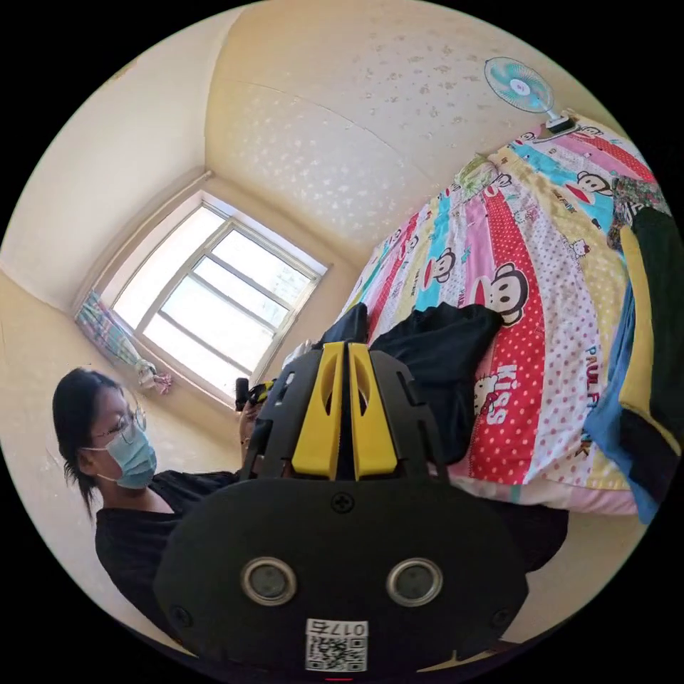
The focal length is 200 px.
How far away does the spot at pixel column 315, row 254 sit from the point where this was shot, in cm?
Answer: 234.3 cm
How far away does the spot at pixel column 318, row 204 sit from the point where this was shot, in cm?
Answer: 191.7 cm
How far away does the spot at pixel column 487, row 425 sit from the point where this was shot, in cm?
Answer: 30.1 cm
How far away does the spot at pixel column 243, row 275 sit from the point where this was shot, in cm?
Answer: 221.3 cm
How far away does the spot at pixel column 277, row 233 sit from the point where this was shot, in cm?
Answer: 218.8 cm
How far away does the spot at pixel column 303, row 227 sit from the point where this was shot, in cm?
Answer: 229.9 cm
